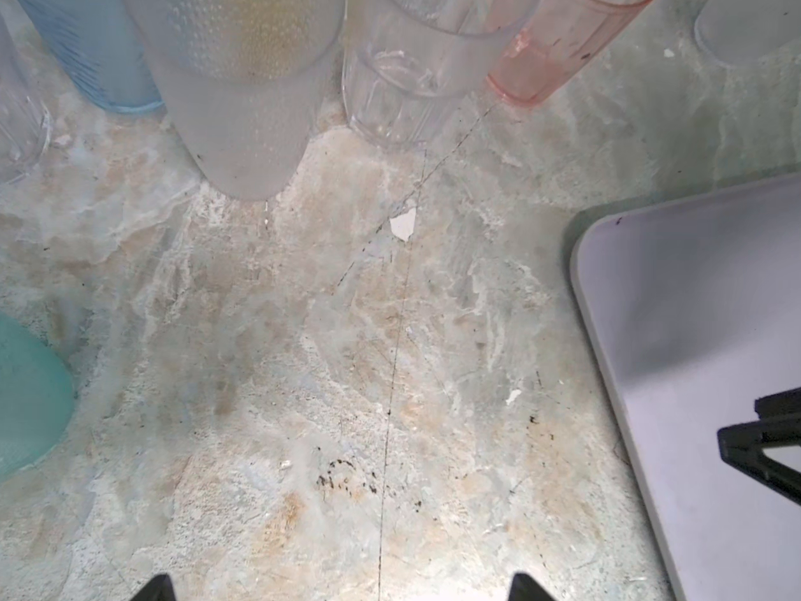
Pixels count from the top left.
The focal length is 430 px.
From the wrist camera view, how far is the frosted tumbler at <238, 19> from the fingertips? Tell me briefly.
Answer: 168 mm.
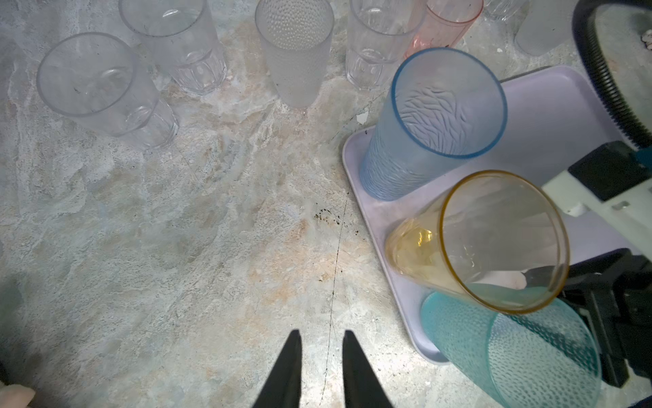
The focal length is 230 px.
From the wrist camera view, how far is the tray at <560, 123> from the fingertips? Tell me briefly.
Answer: 444 mm.
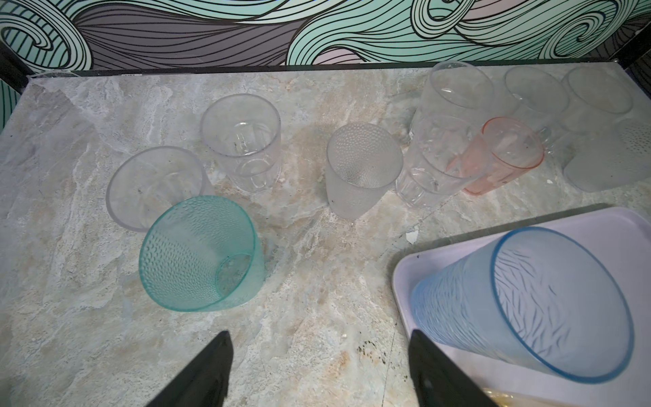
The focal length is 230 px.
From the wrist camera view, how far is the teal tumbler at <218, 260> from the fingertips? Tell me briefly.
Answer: 209 mm.
